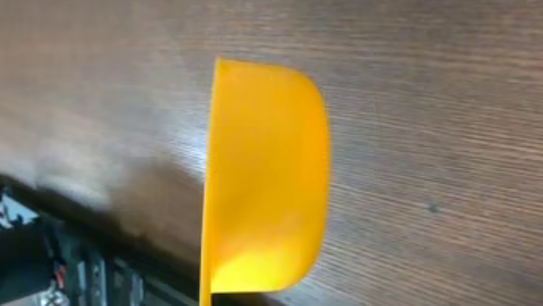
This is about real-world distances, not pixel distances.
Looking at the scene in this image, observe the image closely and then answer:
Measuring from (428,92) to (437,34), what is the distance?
0.02m

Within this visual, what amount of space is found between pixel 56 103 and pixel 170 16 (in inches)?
7.47

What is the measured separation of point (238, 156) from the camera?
0.11m

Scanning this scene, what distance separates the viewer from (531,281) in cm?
20.7

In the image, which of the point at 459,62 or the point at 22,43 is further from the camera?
the point at 22,43

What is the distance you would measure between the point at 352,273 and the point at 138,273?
171 millimetres

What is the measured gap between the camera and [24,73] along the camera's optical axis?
1.617ft

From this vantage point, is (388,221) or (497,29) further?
(388,221)

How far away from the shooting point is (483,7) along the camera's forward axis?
0.666 feet

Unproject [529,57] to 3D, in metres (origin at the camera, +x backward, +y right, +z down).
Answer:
(-0.196, 0.092, -0.034)

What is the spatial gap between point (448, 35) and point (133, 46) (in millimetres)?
225

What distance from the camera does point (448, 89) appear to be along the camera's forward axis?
8.54 inches

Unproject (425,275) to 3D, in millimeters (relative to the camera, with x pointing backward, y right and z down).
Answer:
(-236, 68, 55)

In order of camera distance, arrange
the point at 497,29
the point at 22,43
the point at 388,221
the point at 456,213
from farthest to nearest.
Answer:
the point at 22,43
the point at 388,221
the point at 456,213
the point at 497,29

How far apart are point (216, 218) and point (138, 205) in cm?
29.3

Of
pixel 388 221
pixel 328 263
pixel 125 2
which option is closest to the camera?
pixel 388 221

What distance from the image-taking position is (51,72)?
45.5 centimetres

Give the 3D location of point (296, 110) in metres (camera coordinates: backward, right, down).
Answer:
(-0.120, 0.005, -0.010)

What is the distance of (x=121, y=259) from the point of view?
1.244 feet

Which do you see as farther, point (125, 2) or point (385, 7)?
point (125, 2)

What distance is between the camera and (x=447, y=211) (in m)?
0.23

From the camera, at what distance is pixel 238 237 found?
0.366ft

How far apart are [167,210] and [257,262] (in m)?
0.26
